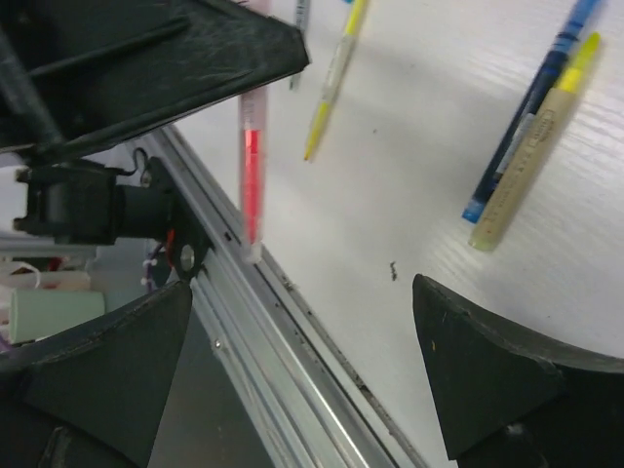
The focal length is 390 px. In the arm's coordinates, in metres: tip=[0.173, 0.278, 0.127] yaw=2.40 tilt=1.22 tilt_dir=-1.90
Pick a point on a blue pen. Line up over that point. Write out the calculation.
Blue pen: at (556, 60)
Where the gripper would land: (436, 289)
Error right in the image ~ 0.074 m
Error up in the image ~ 0.097 m
Image right, in the arm's axes = (cos(yaw), sin(yaw)) = (cos(2.40), sin(2.40)) = (-0.737, 0.675)
Image up, in the arm's axes = (-sin(yaw), cos(yaw)) = (-0.675, -0.737)
Move = error right * image right + error up * image up = 0.074 * (-0.737, 0.675) + 0.097 * (-0.675, -0.737) = (-0.120, -0.022) m
Target = tip + move = (0.173, 0.278) + (-0.120, -0.022) = (0.053, 0.256) m
Distance to move = sqrt((-0.120)**2 + (-0.022)**2) = 0.122 m
Lined up already (within 0.02 m)? 0.122 >= 0.02, so no
